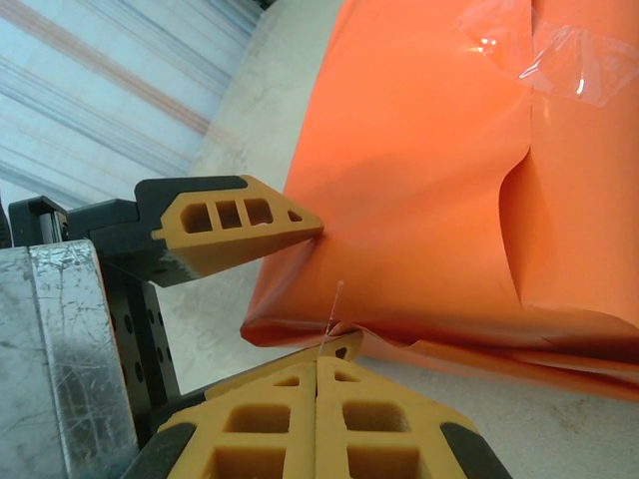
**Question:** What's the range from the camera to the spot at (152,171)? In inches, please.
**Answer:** 27.6 in

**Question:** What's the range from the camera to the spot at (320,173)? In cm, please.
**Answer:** 18.3 cm

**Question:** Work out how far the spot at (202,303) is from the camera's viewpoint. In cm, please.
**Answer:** 40.8 cm

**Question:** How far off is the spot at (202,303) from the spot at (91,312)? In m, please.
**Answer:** 0.362 m

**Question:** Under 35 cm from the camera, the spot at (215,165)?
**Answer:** no

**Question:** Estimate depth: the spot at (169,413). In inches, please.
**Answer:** 4.5 in

